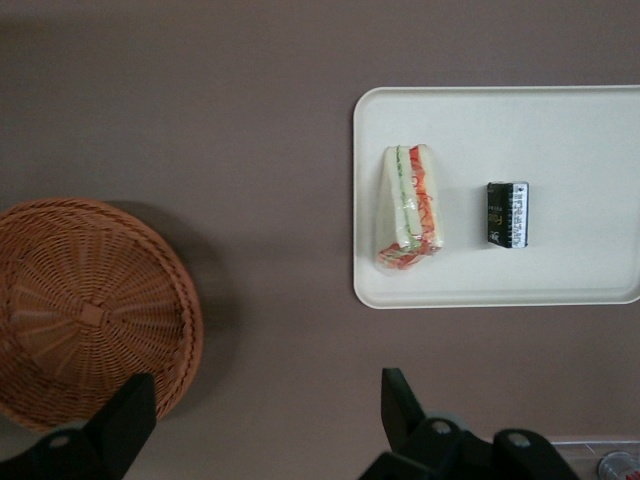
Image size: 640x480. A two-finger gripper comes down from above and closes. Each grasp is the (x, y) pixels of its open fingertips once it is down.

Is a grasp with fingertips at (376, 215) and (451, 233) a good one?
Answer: Yes

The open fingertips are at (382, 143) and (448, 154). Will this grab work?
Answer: No

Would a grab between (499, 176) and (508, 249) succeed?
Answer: Yes

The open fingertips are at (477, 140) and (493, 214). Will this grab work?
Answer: No

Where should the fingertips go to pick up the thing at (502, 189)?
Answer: [[477, 214], [530, 213]]

